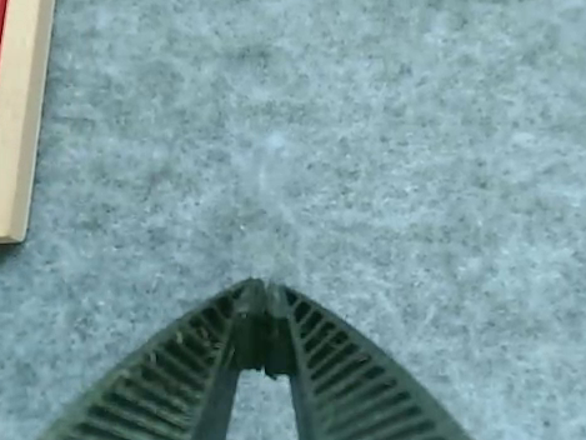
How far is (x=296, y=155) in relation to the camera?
0.510ft

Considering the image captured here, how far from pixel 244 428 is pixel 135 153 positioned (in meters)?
0.078

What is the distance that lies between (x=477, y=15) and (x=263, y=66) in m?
0.065

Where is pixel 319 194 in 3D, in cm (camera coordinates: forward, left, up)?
(15.3, -0.7, 0.7)

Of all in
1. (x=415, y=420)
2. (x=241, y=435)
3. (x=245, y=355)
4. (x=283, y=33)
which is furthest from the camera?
(x=283, y=33)

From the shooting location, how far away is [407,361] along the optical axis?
0.471 feet

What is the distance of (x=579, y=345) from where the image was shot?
14.3 centimetres

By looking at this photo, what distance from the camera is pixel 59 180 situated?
0.157 metres

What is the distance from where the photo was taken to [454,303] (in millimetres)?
146

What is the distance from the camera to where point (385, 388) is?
94mm

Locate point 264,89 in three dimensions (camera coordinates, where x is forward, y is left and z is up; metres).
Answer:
(0.160, 0.008, 0.038)

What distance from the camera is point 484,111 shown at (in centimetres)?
15.7

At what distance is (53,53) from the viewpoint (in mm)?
166

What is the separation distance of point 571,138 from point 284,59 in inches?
3.28

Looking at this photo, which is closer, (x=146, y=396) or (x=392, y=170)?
(x=146, y=396)

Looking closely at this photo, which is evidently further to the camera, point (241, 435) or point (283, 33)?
point (283, 33)

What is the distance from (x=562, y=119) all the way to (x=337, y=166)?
0.210 feet

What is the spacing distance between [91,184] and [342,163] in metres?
0.070

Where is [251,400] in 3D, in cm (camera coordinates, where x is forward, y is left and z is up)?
(14.2, 1.0, -4.5)

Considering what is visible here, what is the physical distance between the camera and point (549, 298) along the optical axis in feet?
0.478

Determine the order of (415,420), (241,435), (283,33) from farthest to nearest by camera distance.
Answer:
(283,33)
(241,435)
(415,420)

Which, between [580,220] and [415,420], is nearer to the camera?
[415,420]

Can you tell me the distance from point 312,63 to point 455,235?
63mm
